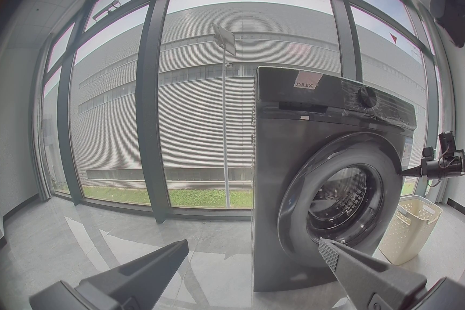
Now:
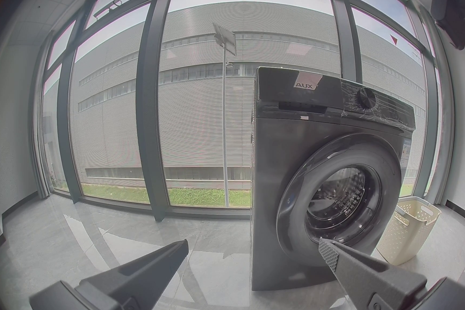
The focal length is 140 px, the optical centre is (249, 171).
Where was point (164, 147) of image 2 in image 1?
[165, 148]
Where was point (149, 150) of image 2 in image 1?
[150, 151]
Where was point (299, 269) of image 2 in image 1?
[301, 269]
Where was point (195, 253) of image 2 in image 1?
[197, 254]
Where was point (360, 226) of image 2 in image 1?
[362, 225]
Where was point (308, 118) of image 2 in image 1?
[308, 117]
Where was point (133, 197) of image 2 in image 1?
[134, 198]
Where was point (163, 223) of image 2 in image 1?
[164, 224]
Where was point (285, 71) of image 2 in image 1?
[285, 71]
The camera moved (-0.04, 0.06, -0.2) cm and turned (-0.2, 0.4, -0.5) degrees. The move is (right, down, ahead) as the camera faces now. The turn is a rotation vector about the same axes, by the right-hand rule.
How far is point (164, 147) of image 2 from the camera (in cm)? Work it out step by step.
Match in image 1: (165, 148)
Lens distortion: too large to triangulate
Estimated depth: about 96.9 cm
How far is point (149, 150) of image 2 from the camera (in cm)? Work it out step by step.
Match in image 1: (150, 151)
Lens distortion: too large to triangulate
Estimated depth: about 85.6 cm
